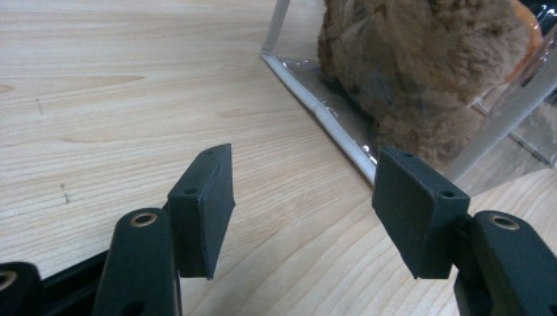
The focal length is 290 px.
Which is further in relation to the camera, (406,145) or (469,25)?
(406,145)

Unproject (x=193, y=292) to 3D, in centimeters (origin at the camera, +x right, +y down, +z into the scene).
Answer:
(-3.5, 5.6, 11.7)

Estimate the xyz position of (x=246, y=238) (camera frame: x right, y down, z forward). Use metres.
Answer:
(-0.016, 0.040, 0.141)

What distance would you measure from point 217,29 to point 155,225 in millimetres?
276

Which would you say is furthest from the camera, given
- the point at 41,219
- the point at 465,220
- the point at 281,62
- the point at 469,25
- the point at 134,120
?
the point at 281,62

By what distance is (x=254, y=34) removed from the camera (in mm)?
310

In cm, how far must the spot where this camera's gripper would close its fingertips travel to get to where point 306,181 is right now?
6.8

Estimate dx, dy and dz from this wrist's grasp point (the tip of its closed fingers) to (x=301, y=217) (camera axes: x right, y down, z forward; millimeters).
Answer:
(3, 26, 46)

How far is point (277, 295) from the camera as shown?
12.6cm

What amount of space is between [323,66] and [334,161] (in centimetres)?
10.3

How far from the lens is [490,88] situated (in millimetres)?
158

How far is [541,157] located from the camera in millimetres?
301

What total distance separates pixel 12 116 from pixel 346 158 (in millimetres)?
200

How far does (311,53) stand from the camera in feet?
1.03

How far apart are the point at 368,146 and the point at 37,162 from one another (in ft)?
0.64

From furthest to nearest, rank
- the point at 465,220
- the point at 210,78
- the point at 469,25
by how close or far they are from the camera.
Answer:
the point at 210,78
the point at 469,25
the point at 465,220

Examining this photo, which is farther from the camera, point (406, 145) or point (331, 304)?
point (406, 145)

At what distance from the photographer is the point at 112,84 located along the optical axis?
7.45 inches

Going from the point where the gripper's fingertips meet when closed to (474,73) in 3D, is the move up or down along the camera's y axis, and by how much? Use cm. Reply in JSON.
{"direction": "up", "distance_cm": 5.2}

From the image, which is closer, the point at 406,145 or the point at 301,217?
the point at 301,217

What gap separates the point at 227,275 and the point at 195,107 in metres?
0.12

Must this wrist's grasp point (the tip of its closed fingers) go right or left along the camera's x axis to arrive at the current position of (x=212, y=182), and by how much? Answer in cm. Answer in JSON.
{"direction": "left", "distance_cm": 2.8}

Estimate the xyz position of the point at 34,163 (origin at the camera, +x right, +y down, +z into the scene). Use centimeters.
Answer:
(-11.7, 0.3, 13.6)

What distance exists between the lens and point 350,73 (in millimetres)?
218

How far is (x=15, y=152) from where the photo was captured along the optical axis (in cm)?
13.7

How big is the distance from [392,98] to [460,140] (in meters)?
0.05

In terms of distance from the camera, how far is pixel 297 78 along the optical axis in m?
0.26
